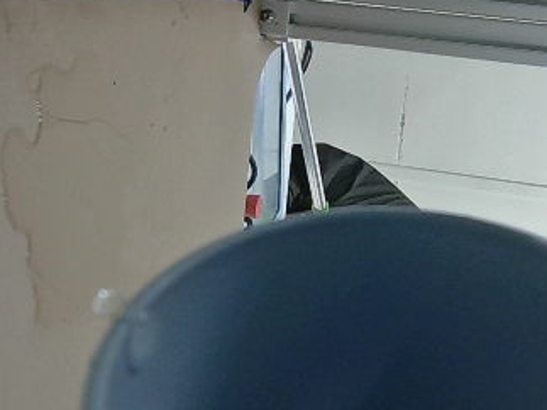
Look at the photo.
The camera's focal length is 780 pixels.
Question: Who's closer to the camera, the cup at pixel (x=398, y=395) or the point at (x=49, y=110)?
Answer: the cup at pixel (x=398, y=395)

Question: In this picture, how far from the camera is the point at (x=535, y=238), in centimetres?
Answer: around 15.7 centimetres

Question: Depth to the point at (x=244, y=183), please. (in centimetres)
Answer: around 62.8 centimetres

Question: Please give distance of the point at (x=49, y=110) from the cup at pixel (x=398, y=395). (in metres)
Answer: around 0.193 metres

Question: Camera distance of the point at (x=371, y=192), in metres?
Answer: around 1.563 metres

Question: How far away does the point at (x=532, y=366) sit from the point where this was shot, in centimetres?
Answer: around 15.7 centimetres

